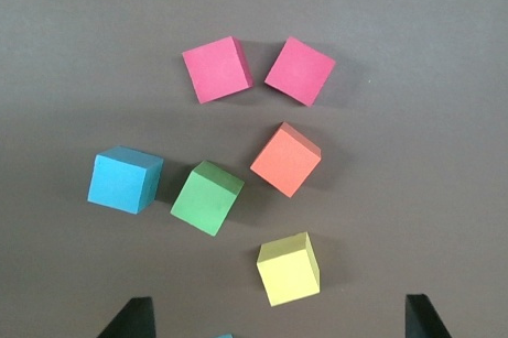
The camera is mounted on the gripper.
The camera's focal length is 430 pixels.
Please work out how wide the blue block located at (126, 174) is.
3.0 inches
